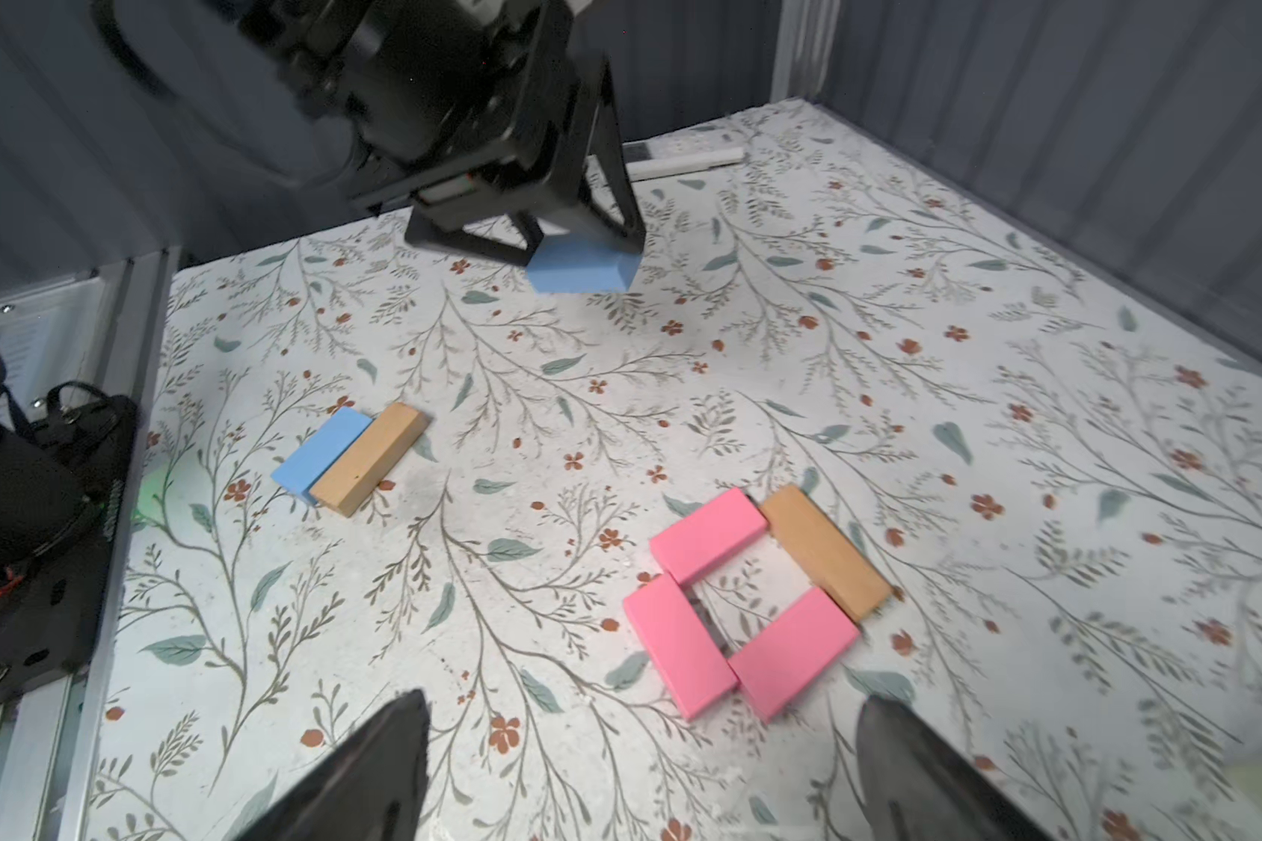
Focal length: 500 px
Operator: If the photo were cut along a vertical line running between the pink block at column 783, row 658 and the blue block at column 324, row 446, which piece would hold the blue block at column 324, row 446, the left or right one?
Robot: left
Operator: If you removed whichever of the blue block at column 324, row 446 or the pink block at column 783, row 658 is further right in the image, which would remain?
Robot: the blue block
